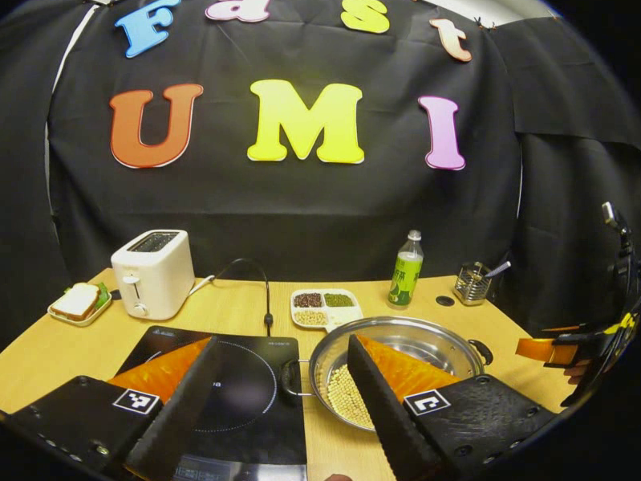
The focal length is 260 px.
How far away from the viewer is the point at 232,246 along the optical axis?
0.687 meters

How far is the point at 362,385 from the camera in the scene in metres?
0.114

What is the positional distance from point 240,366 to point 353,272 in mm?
539

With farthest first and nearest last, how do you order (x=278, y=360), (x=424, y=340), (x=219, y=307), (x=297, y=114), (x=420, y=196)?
1. (x=420, y=196)
2. (x=297, y=114)
3. (x=219, y=307)
4. (x=424, y=340)
5. (x=278, y=360)

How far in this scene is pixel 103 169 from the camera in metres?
0.526

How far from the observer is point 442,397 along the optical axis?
70 millimetres

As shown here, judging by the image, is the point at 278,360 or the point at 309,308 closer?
the point at 278,360

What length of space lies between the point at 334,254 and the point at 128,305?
56.8cm

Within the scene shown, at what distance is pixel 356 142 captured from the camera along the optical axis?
691 mm

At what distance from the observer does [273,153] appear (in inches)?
25.75

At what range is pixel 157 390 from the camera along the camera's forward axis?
7.1 cm

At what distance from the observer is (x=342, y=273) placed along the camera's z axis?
0.786 m

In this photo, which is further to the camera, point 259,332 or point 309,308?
point 309,308

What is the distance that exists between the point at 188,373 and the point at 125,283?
15.52 inches

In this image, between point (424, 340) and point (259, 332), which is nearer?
point (424, 340)

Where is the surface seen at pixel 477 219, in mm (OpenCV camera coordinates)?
(566, -76, 793)

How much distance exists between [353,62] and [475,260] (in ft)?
2.874

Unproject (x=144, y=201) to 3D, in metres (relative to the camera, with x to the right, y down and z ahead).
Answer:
(-0.495, -0.120, 0.593)

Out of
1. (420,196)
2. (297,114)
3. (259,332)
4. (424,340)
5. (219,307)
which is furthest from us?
(420,196)

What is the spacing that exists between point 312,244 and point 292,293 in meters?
0.197

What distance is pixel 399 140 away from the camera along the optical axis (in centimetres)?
70.7

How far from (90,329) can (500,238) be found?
1226mm

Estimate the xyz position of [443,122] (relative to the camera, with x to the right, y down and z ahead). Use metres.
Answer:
(0.422, -0.432, 0.700)
